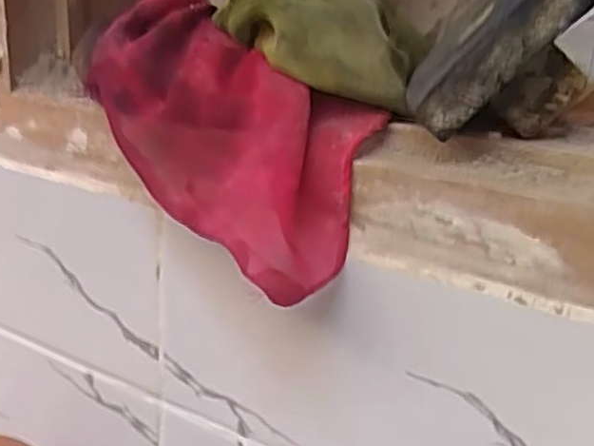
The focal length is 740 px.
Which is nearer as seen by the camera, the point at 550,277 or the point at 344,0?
the point at 550,277

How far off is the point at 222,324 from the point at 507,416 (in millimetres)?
140

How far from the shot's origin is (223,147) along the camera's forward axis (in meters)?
0.341

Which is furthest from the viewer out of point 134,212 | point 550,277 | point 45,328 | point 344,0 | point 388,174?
point 45,328

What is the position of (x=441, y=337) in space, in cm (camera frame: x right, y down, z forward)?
(5.8, 4.6, 30.3)

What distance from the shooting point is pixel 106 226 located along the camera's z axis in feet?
1.301

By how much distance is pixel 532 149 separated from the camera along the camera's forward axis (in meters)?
0.310

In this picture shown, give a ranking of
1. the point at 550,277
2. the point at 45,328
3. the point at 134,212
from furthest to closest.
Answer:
the point at 45,328 → the point at 134,212 → the point at 550,277

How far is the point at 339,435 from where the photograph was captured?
1.137ft

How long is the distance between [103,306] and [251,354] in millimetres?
104

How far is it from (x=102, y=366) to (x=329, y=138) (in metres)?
0.207

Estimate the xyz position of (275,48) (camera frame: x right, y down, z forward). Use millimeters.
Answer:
(-10, -78, 330)

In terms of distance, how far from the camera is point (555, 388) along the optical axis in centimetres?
28.6

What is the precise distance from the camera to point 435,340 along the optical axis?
1.001 ft

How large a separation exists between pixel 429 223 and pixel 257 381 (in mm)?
126

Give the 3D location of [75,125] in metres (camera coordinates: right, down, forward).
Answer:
(-0.120, -0.053, 0.394)

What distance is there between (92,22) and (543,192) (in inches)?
11.35

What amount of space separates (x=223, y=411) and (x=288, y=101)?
6.53 inches

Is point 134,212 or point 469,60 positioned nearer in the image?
point 469,60

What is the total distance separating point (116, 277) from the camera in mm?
401

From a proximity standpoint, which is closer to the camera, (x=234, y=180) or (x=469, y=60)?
(x=469, y=60)

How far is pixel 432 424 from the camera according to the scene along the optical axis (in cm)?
31.8

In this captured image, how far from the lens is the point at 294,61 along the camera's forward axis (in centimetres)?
32.7
